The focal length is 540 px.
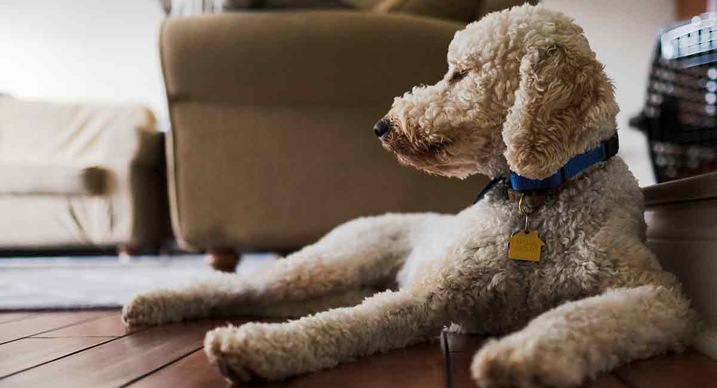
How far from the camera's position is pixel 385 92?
2186 mm

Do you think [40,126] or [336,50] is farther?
[40,126]

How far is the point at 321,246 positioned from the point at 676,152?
5.08ft

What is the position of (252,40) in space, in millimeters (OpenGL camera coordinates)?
(-399, 578, -2031)

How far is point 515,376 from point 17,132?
4.67m

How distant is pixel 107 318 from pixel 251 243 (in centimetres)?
72

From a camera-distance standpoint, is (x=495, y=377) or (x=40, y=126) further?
(x=40, y=126)

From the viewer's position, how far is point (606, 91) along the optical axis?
1.00 meters

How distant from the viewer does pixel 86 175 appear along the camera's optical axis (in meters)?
3.22

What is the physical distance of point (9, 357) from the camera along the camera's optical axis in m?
1.12

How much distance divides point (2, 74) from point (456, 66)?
666cm

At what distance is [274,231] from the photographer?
219 cm

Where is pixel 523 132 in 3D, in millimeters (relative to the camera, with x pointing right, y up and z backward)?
(302, 112, -991)

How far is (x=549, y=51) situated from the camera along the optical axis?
3.38ft

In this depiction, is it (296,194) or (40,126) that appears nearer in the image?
(296,194)

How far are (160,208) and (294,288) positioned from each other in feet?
7.04

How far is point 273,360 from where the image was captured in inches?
33.3

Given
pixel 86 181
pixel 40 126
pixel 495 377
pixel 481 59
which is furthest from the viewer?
pixel 40 126

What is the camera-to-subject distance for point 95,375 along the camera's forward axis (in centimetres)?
95

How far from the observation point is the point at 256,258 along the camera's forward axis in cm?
473

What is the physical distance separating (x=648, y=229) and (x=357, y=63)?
1.21 meters

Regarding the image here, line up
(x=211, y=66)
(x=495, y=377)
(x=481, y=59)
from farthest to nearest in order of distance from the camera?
(x=211, y=66) → (x=481, y=59) → (x=495, y=377)

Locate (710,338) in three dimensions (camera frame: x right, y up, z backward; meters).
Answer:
(0.66, -0.27, -1.02)
